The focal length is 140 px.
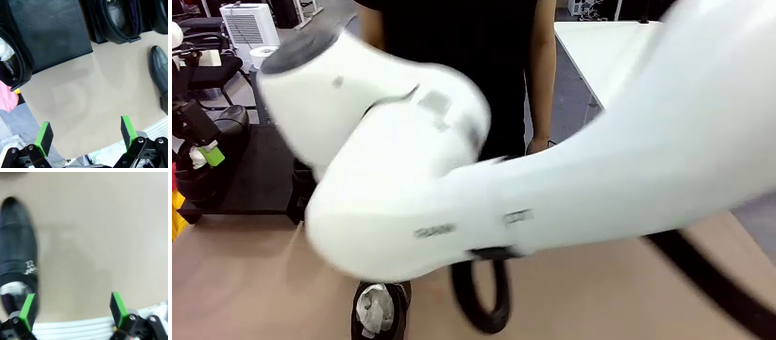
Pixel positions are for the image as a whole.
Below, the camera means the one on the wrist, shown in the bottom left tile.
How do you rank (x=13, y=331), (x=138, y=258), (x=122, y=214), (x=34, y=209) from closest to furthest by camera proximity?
(x=13, y=331) → (x=34, y=209) → (x=122, y=214) → (x=138, y=258)

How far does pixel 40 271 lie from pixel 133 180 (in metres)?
0.355

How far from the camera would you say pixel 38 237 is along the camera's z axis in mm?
300

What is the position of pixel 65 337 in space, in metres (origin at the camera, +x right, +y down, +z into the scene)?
(-0.071, 0.346, 0.510)

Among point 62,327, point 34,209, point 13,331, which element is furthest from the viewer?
point 62,327

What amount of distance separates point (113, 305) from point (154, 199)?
1.251 feet

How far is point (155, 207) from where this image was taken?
371 mm

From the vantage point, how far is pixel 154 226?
14.99 inches

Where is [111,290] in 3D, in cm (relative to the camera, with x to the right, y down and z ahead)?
(7.8, 9.8, 37.5)

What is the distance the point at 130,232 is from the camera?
1.180ft

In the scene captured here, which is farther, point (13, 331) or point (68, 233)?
point (68, 233)

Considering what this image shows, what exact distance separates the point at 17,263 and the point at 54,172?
22.9 cm

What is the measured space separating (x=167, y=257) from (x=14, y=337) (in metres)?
0.479

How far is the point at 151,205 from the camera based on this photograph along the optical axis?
36.6 cm

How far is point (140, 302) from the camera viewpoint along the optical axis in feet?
1.362

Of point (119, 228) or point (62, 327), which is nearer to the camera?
point (119, 228)

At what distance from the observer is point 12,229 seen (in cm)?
23.8

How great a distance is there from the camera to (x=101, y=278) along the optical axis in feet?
1.180

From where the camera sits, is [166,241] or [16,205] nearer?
[16,205]

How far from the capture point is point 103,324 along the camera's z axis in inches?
21.62

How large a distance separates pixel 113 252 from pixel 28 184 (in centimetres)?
27.0

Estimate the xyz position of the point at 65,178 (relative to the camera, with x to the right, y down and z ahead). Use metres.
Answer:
(-0.041, -0.186, 0.291)

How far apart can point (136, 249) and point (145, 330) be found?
31.6 cm
